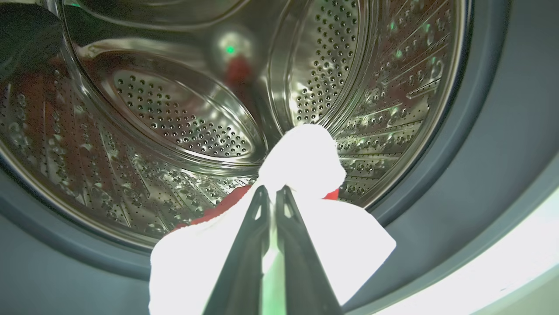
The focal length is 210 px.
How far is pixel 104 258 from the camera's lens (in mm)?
161

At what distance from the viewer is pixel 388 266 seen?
166 mm

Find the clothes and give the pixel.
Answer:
[349, 245]

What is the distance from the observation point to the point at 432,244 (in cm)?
14.7

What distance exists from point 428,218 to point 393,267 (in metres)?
0.046

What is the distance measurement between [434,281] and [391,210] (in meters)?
0.059

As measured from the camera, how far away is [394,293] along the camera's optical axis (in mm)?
155

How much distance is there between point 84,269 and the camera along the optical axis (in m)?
0.143

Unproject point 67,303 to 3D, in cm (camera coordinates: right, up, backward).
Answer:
(-12.8, -9.1, -11.9)

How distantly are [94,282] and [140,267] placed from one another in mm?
39

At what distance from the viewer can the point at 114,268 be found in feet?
0.527

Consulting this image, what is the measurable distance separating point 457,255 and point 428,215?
0.099ft

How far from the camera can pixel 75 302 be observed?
12.3cm

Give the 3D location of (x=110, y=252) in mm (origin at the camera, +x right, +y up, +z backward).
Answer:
(-137, -82, -168)

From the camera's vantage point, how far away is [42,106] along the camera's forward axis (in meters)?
0.221
